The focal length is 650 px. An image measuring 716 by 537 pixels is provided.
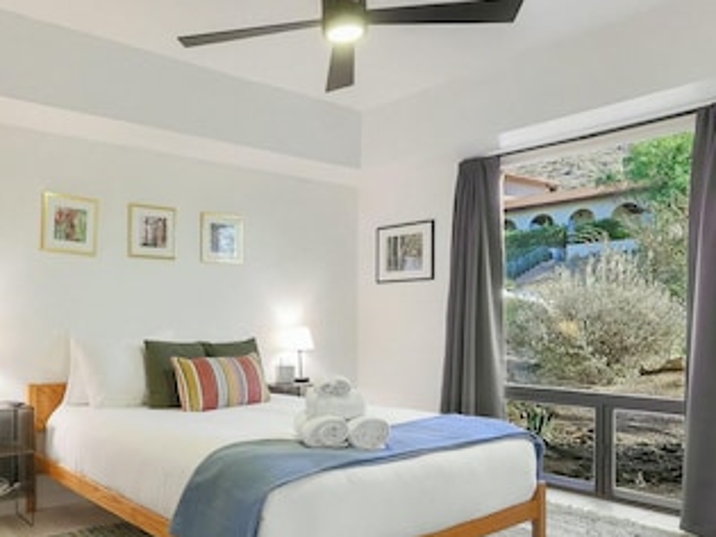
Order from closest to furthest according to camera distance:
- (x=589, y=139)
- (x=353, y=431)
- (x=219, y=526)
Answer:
(x=219, y=526) → (x=353, y=431) → (x=589, y=139)

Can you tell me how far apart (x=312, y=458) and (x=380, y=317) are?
3.28 m

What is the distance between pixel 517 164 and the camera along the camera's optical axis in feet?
15.9

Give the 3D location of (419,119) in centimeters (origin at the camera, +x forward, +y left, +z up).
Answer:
(485, -39, 103)

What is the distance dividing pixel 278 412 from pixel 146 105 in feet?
6.52

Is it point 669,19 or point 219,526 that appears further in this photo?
point 669,19

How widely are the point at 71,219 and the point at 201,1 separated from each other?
156 cm

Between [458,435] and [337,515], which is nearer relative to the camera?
[337,515]

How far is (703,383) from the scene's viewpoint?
372 cm

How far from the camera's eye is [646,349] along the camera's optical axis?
4.27m

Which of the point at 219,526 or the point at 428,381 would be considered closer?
the point at 219,526

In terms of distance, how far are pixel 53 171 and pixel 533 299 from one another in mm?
3325

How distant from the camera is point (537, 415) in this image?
4696mm

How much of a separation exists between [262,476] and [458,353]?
2.87m

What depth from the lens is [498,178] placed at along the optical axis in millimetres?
4854

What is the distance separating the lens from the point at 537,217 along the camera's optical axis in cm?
481

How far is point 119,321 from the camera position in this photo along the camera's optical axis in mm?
4066

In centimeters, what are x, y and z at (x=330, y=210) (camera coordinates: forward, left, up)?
(555, 27, 47)

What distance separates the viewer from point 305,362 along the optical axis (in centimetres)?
524

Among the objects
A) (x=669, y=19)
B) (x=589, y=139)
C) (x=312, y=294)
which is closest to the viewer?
(x=669, y=19)

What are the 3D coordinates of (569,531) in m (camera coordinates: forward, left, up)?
(3.60, -1.11, -1.43)

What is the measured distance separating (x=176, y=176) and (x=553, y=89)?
2.44m

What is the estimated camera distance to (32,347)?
144 inches
